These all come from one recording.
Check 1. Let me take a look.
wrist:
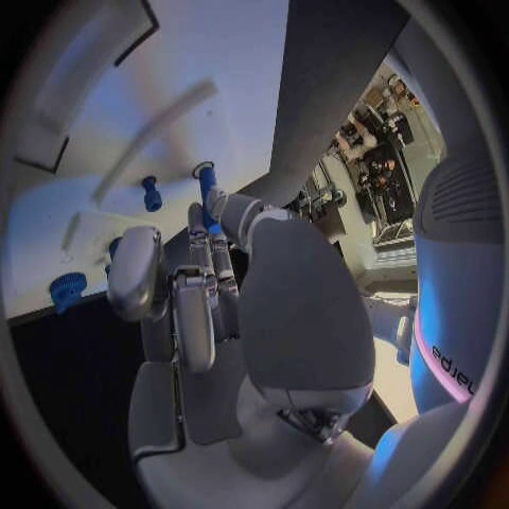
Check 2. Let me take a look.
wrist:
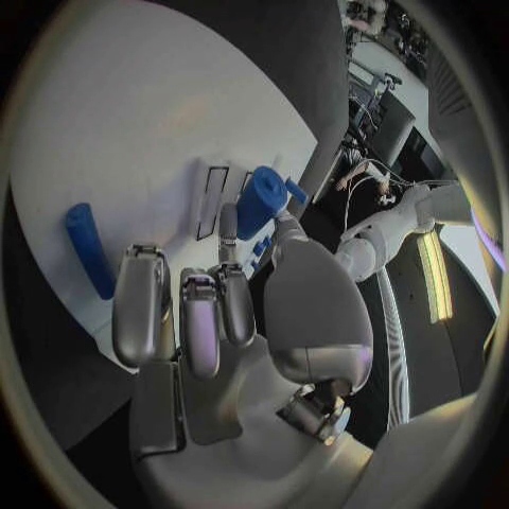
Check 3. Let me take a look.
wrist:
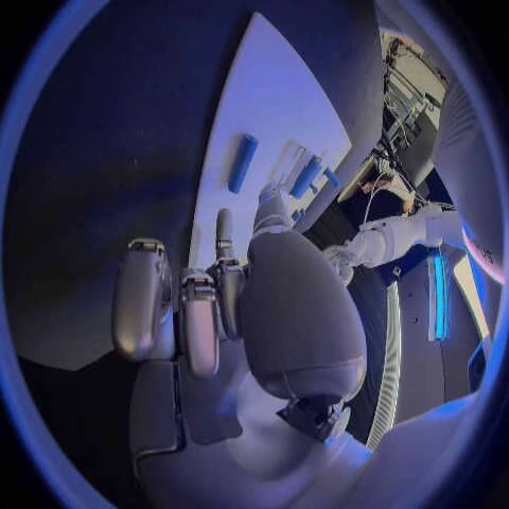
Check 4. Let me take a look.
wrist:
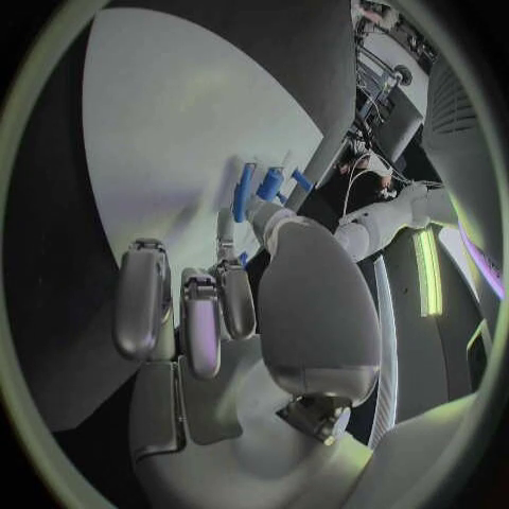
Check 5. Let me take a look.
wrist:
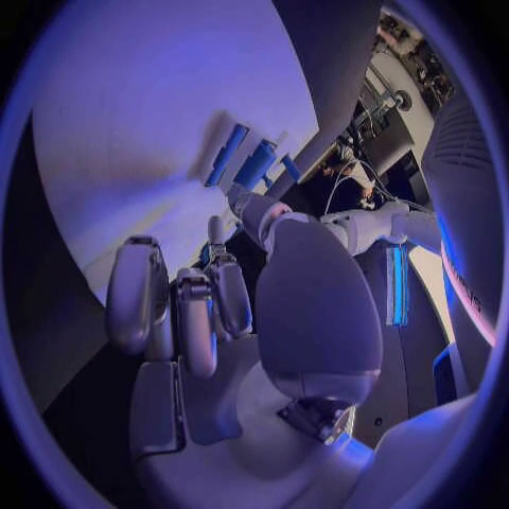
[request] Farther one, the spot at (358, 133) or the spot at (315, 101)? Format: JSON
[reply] {"value": "spot at (358, 133)"}
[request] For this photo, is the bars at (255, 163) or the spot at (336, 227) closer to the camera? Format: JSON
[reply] {"value": "bars at (255, 163)"}
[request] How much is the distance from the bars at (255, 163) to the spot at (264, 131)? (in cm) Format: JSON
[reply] {"value_cm": 4.0}
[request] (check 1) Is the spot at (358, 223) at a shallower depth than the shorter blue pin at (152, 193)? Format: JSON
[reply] {"value": false}
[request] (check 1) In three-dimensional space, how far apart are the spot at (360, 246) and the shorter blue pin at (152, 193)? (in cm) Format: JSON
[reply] {"value_cm": 325.0}
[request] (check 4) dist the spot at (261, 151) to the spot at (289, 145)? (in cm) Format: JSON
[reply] {"value_cm": 6.9}
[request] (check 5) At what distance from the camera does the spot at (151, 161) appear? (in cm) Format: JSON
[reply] {"value_cm": 7.2}
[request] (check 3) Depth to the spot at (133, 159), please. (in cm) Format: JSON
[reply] {"value_cm": 7.2}
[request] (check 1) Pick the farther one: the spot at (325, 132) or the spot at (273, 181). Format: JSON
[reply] {"value": "spot at (273, 181)"}
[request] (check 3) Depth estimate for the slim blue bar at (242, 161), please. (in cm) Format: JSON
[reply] {"value_cm": 12.1}
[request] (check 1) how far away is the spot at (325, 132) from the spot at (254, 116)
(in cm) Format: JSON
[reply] {"value_cm": 15.8}
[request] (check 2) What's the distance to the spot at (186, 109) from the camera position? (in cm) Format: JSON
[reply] {"value_cm": 6.1}
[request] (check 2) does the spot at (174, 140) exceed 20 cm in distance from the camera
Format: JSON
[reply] {"value": false}
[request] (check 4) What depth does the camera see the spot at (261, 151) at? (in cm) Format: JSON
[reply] {"value_cm": 14.6}
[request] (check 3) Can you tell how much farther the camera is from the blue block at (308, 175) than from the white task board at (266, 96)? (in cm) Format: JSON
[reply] {"value_cm": 9.8}
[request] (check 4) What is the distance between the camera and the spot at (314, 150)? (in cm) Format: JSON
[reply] {"value_cm": 28.0}
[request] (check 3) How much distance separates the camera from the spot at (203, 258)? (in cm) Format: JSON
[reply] {"value_cm": 22.8}
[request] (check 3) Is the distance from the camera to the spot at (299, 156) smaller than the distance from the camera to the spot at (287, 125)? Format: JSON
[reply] {"value": false}
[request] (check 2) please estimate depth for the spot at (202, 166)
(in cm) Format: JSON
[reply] {"value_cm": 9.4}
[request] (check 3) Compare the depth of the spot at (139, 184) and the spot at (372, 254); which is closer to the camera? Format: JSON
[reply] {"value": "spot at (139, 184)"}
